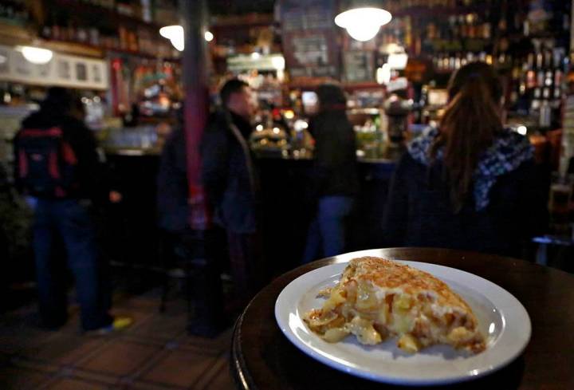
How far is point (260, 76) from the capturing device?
6797 mm

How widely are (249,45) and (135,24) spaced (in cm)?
171

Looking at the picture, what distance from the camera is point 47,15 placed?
18.6 ft

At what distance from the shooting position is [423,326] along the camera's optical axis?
0.80 meters

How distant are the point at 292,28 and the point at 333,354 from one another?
234 inches

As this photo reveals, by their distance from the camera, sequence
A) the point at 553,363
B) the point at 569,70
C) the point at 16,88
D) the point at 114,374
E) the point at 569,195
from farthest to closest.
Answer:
the point at 16,88 > the point at 569,70 > the point at 569,195 > the point at 114,374 > the point at 553,363

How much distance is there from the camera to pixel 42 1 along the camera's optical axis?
5270mm

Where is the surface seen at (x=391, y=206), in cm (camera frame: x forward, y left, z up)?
(206, -46, -5)

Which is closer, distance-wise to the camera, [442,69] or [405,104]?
[405,104]

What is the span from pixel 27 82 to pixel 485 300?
19.6 feet

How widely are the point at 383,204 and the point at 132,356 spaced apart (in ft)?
6.83

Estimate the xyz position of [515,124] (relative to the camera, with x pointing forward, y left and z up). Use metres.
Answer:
(5.44, -2.66, 0.82)

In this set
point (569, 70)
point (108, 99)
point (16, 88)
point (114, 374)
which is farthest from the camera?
point (108, 99)

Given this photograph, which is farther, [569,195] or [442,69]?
[442,69]

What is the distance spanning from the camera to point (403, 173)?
1989 mm

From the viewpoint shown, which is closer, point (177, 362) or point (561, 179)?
point (177, 362)

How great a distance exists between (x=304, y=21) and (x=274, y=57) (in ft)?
2.68

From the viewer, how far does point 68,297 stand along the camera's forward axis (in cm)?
381

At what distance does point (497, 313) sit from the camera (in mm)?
865

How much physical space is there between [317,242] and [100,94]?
494 centimetres

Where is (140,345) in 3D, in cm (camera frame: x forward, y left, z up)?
(294, 92, -95)

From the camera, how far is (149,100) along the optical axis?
22.9ft

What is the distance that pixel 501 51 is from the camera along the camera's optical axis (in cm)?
604
